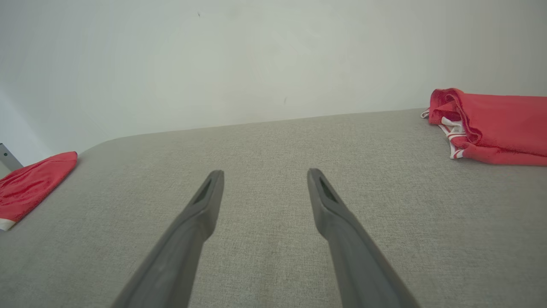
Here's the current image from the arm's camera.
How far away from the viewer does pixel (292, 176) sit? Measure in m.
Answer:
0.269 metres
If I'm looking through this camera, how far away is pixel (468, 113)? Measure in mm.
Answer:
265 millimetres
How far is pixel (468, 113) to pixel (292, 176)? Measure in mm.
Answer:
245 millimetres
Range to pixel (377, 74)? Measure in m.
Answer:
0.518 metres
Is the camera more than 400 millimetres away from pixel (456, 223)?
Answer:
No
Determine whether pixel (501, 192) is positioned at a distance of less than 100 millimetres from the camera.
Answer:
No
